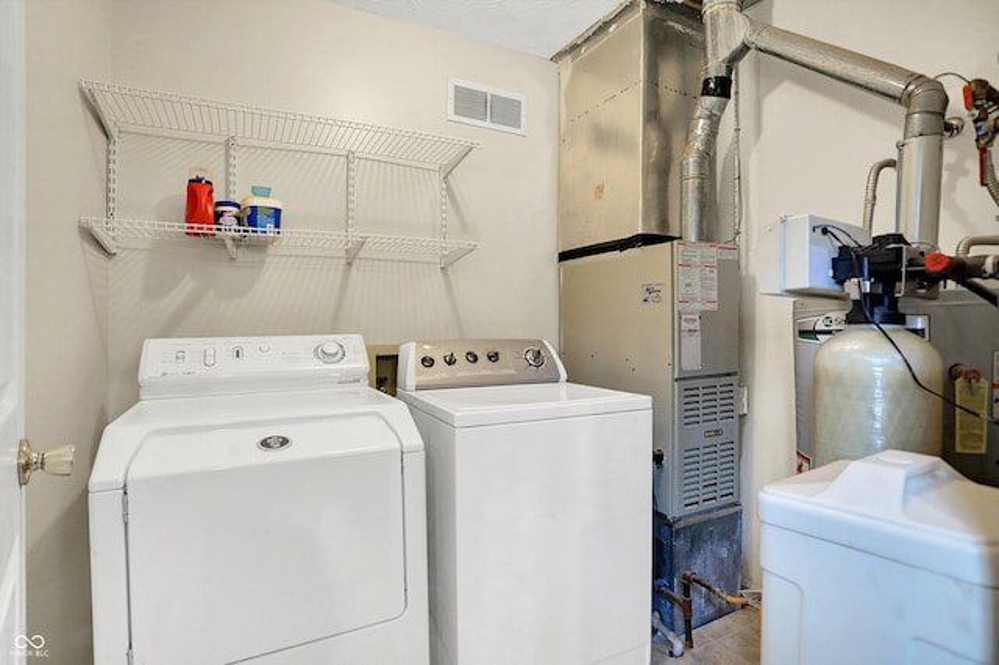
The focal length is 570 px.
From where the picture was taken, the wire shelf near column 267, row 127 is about 177 centimetres away.
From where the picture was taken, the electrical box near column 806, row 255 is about 111 centimetres away.
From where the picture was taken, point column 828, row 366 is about 112 centimetres away.
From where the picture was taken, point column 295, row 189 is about 182 centimetres away.
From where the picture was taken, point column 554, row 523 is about 134 centimetres away.
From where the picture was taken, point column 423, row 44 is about 202 centimetres away.
